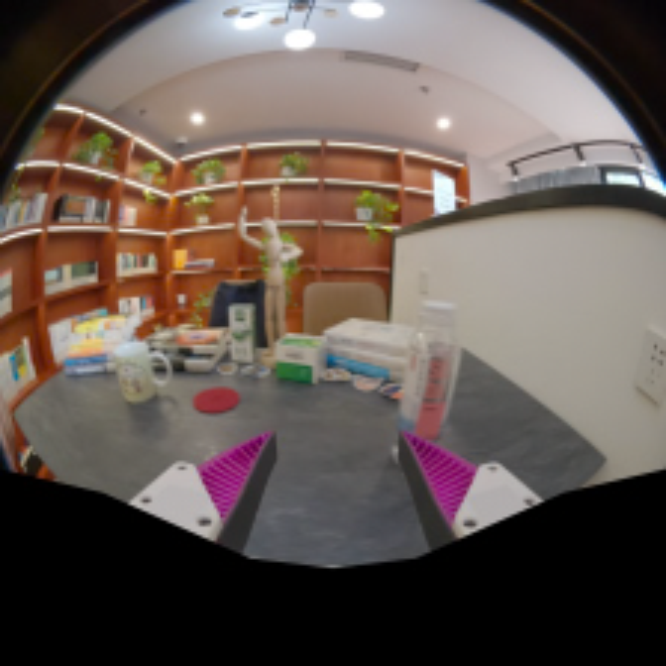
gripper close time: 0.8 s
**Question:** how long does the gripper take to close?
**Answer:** 0.8 s

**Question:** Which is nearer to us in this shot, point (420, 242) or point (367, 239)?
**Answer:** Point (420, 242)

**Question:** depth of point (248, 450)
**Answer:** 0.11 m

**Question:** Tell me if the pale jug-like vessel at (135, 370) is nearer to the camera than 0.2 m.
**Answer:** No

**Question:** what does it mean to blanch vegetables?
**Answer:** boil briefly, then chill in ice water

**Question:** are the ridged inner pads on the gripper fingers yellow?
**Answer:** no, they're magenta

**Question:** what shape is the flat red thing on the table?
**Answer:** It's round, like a disc.

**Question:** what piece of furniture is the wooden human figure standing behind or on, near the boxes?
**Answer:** the dark grey table

